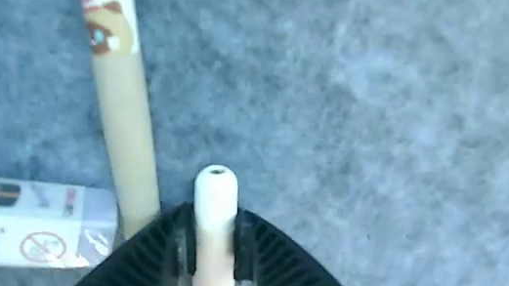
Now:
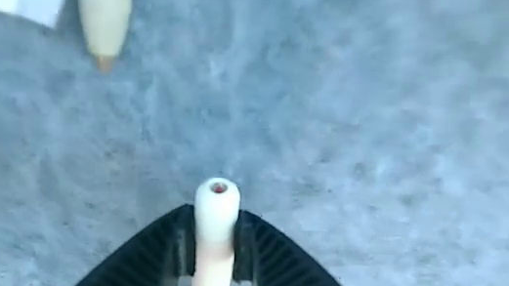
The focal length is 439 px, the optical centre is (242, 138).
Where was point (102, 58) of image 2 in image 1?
hidden
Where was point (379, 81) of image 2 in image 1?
[379, 238]
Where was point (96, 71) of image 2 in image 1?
hidden
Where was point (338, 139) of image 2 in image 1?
out of view
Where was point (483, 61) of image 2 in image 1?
[461, 205]
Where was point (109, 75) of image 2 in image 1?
hidden
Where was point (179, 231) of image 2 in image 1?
on the gripper
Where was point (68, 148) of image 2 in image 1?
out of view
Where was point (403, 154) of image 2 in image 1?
out of view
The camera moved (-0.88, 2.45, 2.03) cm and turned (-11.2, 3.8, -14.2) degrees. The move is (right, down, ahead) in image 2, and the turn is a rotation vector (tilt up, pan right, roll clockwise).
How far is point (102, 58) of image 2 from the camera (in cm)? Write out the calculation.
In image 1: hidden, so can't triangulate
Depth by eye ≈ 10.6 cm
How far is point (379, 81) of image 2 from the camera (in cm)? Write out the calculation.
In image 1: (379, 238)
Lens distortion: small
Corrected for the turn = (379, 238) rotated by (11.2, -3.8, 14.2) degrees = (327, 176)
Shift in y = 176 - 81 = 95 px
Pixels from centre = 176 - 138 = 38 px
Depth = (focal length * move down - pixels from centre * move ahead) / shift = (439 * 2.45 - 38 * 2.03) / 95 = (1075.55 - 77.14) / 95 = 998.41 / 95 = 10.5 cm
